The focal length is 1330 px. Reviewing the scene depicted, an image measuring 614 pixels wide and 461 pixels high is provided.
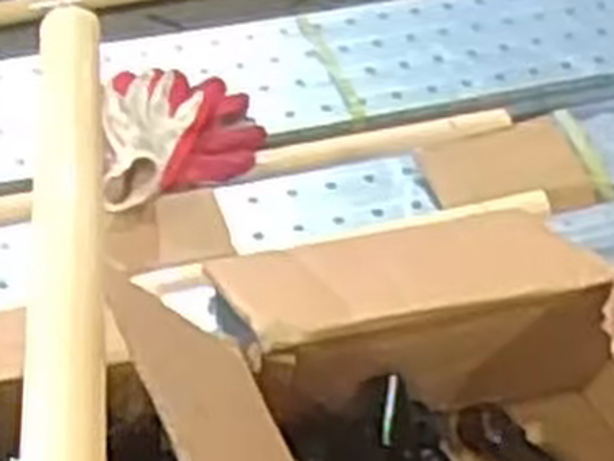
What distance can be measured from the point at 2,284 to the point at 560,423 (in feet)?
1.398

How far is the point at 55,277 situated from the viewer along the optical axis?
0.450 meters

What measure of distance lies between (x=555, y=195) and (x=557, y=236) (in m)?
0.137

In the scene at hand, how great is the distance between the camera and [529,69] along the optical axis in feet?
4.188

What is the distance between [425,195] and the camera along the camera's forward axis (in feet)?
3.716

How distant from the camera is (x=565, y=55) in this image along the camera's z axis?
1296mm

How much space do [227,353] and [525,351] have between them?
0.796 ft

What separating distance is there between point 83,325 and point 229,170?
69.1 cm

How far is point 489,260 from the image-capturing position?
0.951 m

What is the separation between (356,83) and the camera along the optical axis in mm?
1229

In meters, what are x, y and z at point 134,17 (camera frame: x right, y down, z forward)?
(-0.184, -0.227, 1.397)

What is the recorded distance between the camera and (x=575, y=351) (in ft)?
3.231

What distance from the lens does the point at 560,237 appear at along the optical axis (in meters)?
1.005

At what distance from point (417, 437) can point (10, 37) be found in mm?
668

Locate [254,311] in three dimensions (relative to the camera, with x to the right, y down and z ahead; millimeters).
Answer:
(-35, 53, 873)

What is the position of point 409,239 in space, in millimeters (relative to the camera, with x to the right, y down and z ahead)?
(73, 6, 979)

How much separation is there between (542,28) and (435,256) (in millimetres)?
447

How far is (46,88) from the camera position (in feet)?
3.816
